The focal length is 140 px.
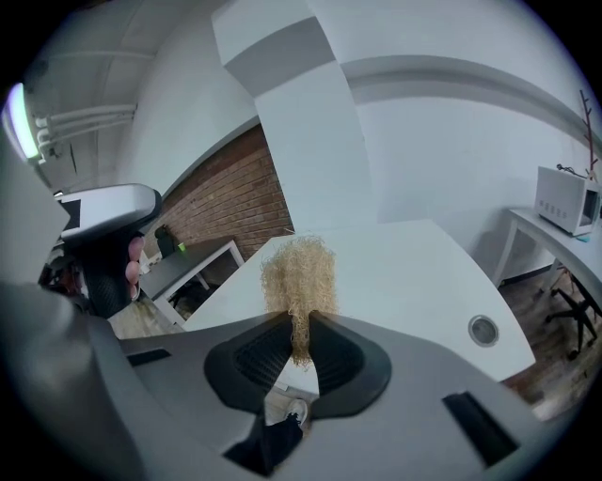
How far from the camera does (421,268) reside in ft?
0.973

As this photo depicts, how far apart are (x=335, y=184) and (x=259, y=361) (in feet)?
1.963

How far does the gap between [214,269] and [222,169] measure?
3.817ft

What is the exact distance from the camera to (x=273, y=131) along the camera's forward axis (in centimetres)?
52.8

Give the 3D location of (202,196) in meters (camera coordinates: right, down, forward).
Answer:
(-0.889, -0.384, 1.084)

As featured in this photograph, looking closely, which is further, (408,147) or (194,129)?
(194,129)

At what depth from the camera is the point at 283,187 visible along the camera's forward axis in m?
0.638

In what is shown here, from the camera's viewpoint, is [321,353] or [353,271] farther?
[353,271]

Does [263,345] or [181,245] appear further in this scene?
[181,245]

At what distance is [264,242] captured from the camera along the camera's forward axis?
42.69 inches

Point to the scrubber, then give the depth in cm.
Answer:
[299, 273], 10.7 cm

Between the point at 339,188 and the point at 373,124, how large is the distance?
37.9 centimetres

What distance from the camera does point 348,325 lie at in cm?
7.8

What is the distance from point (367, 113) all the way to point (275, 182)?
629mm

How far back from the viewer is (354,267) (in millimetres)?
386

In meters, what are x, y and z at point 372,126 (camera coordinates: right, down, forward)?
(0.329, -0.535, 0.522)

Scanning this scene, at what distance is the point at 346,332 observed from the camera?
0.226ft

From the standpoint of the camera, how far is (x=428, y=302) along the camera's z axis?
0.719 ft
